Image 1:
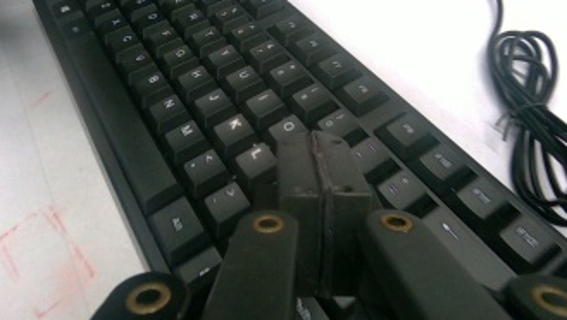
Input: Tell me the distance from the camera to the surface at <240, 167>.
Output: 0.150 m
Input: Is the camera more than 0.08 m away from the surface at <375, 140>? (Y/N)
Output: Y
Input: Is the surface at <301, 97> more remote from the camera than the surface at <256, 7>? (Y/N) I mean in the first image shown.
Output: N
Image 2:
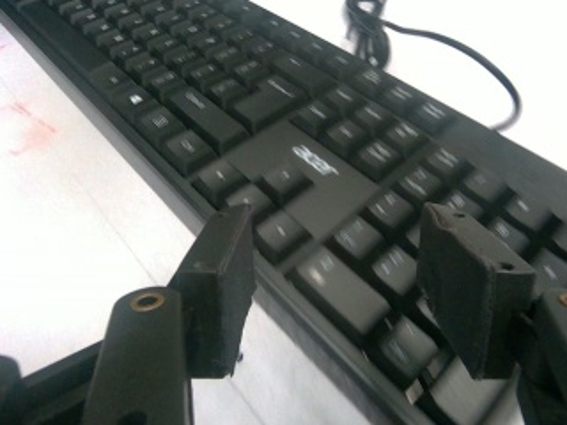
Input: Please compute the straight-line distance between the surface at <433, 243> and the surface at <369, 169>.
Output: 0.078 m
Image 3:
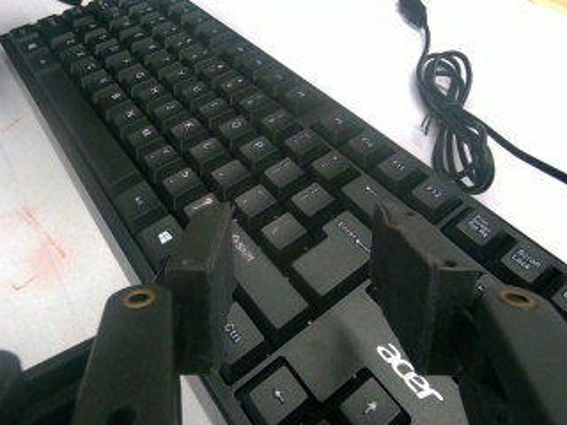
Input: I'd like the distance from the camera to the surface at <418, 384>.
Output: 0.120 m
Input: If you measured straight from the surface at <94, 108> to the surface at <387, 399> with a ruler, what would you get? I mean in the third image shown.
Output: 0.197 m
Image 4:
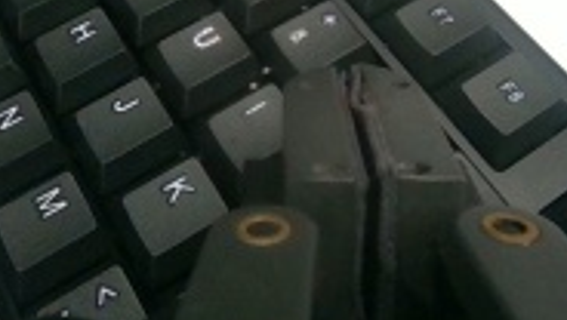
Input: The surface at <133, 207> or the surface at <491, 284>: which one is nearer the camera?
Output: The surface at <491, 284>
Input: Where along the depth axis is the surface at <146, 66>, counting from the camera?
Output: 0.127 m
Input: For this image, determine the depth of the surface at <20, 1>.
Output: 0.128 m
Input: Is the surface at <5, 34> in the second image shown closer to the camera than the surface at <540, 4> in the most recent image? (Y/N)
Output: N
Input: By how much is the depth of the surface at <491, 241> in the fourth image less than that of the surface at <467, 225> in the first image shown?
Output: 0.072 m
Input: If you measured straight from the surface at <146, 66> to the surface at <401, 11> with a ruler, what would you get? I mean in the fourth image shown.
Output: 0.050 m
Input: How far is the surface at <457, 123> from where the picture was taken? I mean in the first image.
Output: 0.188 m
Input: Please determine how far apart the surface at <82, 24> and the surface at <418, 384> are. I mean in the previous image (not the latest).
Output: 0.288 m
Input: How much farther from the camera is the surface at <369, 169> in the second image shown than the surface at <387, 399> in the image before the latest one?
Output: 0.048 m
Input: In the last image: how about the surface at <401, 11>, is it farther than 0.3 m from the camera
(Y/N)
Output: N
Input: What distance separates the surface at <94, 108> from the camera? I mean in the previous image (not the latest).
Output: 0.206 m
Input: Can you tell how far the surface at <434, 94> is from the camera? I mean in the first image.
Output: 0.199 m
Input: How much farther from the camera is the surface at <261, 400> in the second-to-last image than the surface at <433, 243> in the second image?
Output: 0.024 m
